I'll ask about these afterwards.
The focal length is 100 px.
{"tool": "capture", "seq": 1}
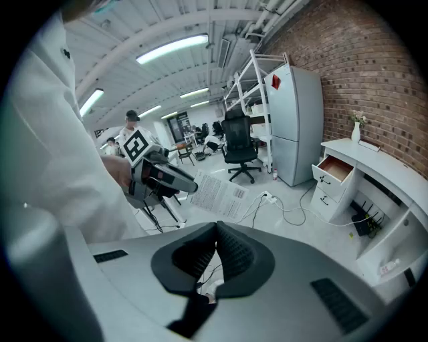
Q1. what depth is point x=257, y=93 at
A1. 1.56 metres.

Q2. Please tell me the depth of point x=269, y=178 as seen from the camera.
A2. 1.71 metres.

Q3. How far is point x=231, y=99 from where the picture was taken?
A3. 3.32 metres.

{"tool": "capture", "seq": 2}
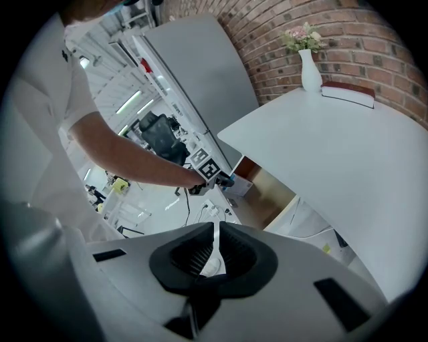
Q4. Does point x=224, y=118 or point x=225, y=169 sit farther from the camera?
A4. Point x=225, y=169.

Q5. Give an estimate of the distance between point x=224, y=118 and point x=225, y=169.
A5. 0.47 metres.

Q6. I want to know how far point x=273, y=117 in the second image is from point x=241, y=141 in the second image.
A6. 0.16 metres.

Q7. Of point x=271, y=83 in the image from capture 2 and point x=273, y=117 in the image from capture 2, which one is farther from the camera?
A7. Point x=271, y=83 in the image from capture 2.

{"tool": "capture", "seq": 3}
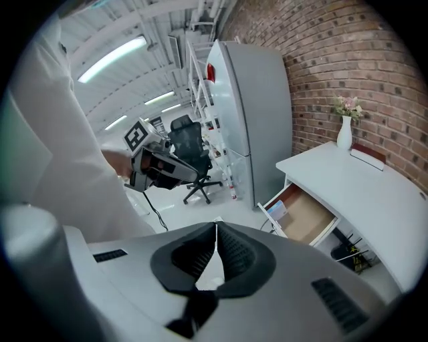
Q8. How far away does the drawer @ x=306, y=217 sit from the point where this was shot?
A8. 0.41 metres.

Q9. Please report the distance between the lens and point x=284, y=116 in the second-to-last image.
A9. 0.29 metres.

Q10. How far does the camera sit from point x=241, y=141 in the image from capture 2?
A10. 0.32 metres.

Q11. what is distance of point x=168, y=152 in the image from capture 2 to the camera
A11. 1.51 metres.

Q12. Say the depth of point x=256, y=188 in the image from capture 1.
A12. 1.58 metres.

